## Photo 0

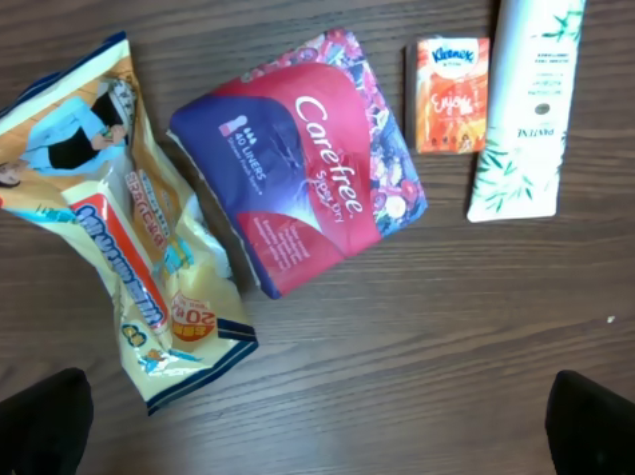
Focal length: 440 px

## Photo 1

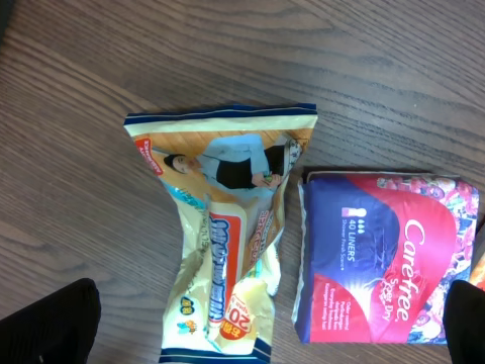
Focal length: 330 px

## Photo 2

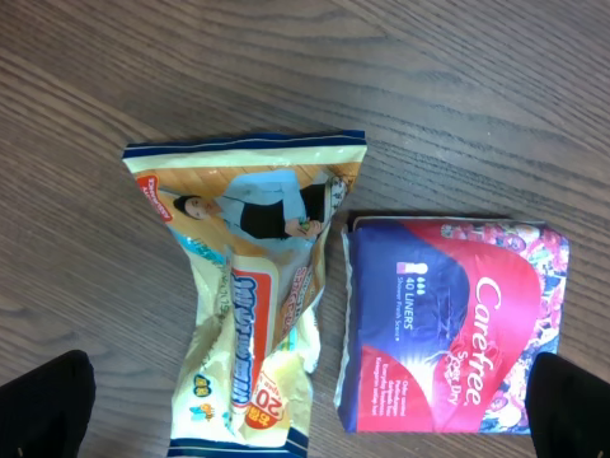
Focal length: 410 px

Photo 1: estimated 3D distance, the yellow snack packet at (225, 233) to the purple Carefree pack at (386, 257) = 11.2 cm
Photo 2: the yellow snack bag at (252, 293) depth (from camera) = 21.0 cm
